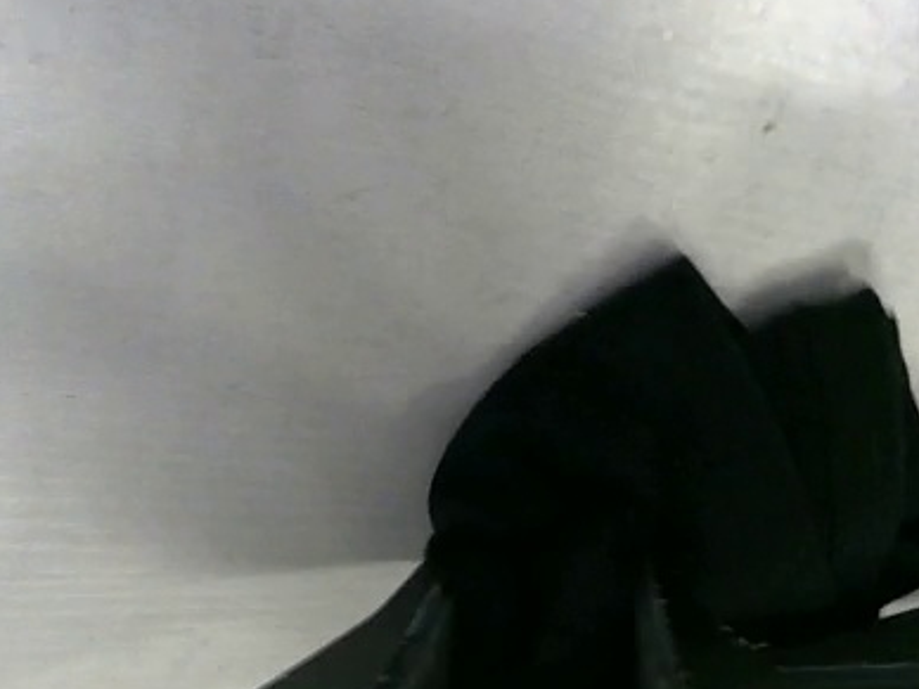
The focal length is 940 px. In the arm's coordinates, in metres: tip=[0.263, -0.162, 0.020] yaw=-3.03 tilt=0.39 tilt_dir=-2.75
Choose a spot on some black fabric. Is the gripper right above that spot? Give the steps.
Black fabric: at (752, 462)
Where the gripper would land: (560, 555)
Gap right in the picture ≈ 0.029 m
Gap up in the picture ≈ 0.016 m
Picture right, in the arm's axes = (cos(yaw), sin(yaw)) = (cos(-3.03), sin(-3.03)) = (-0.994, -0.111)
Picture up, in the arm's axes = (-sin(yaw), cos(yaw)) = (0.111, -0.994)
Move = gap right * picture right + gap up * picture up = 0.029 * (-0.994, -0.111) + 0.016 * (0.111, -0.994) = (-0.027, -0.019) m
Target = tip + move = (0.263, -0.162) + (-0.027, -0.019) = (0.236, -0.181) m
Distance to move = sqrt((-0.027)^2 + (-0.019)^2) = 0.033 m
Lined up (within 0.02 m)? 0.033 >= 0.02, so no
